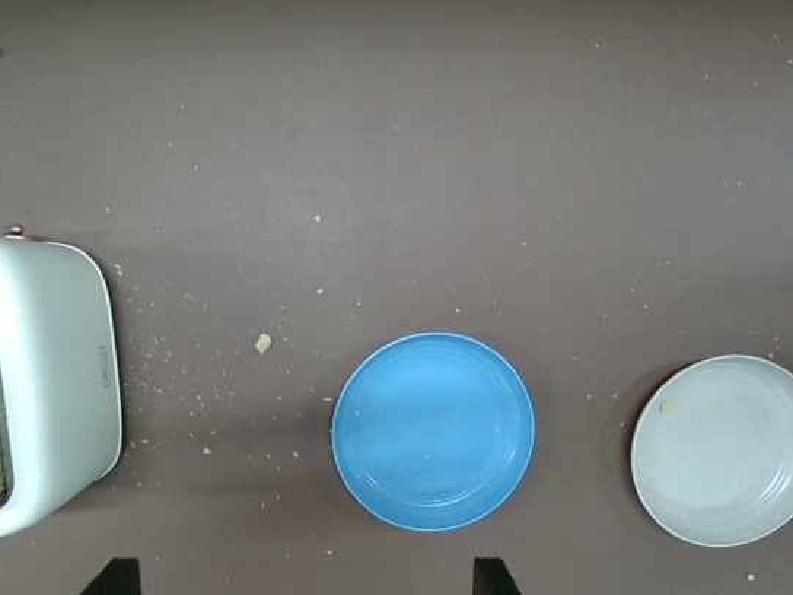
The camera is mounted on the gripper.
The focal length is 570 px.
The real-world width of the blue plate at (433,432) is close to 0.200 m.
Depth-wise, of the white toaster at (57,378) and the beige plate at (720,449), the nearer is the white toaster.
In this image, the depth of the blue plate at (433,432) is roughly 0.566 m.
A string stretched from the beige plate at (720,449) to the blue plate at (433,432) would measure 0.300 m.
